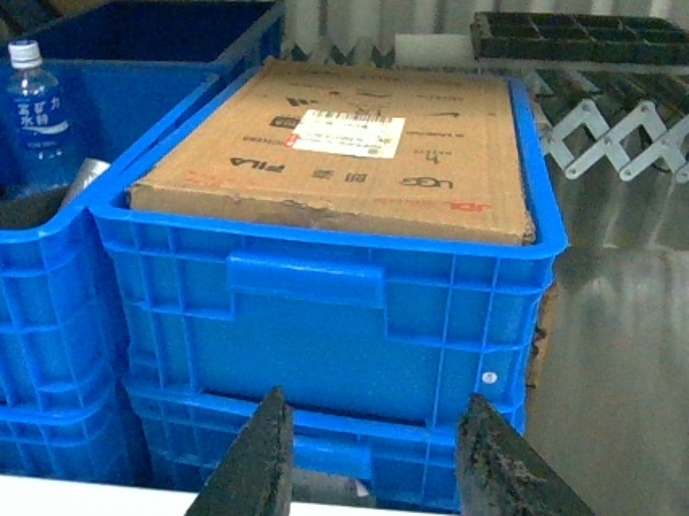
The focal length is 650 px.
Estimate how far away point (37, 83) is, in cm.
69.6
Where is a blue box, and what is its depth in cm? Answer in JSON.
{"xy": [388, 328], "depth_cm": 43.5}
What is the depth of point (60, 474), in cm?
51.3
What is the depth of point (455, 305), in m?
0.42
